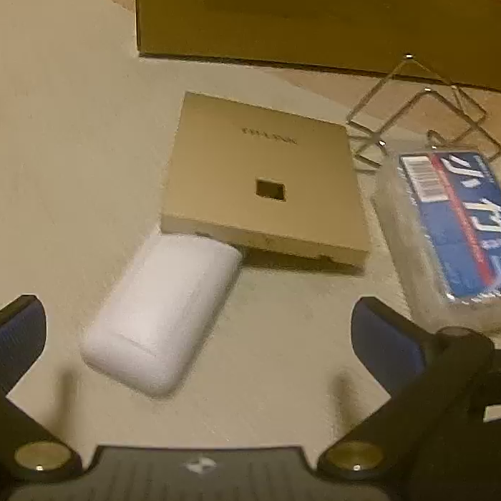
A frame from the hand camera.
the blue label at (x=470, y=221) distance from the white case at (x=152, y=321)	0.134 m.
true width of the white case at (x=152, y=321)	0.038 m.
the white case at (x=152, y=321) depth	0.183 m.
